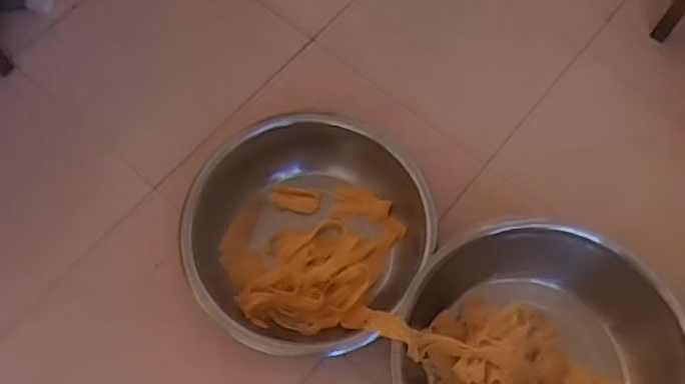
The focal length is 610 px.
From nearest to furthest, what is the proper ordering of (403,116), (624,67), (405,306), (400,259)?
(405,306)
(400,259)
(403,116)
(624,67)

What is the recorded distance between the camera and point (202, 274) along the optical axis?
1359 millimetres

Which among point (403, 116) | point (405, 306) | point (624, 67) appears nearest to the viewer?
point (405, 306)

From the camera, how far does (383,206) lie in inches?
57.84

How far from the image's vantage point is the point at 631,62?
5.812 ft

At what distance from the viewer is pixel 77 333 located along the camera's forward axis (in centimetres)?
142.1

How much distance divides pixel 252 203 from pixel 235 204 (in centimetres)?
4.4

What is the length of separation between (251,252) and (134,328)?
31.9 centimetres

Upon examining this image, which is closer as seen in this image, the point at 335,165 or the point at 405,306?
the point at 405,306

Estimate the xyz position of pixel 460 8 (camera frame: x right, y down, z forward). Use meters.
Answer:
(0.375, -0.586, 1.960)

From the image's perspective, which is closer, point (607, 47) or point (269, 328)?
point (269, 328)

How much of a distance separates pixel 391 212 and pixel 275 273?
311 millimetres

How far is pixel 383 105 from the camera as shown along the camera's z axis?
1.59 metres

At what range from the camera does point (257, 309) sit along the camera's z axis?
1363mm

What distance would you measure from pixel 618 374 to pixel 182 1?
146.2 cm

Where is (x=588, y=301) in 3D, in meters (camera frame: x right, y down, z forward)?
(0.533, 0.238, 1.334)

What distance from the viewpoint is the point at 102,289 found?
1460 millimetres

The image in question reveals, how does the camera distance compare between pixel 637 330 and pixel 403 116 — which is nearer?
pixel 637 330

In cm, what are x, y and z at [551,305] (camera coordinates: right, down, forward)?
(46.5, 25.3, 137.0)

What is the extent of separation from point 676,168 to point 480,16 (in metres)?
0.76

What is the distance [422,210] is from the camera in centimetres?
134.4

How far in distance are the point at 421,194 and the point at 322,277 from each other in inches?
11.18

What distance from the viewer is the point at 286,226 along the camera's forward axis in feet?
4.83
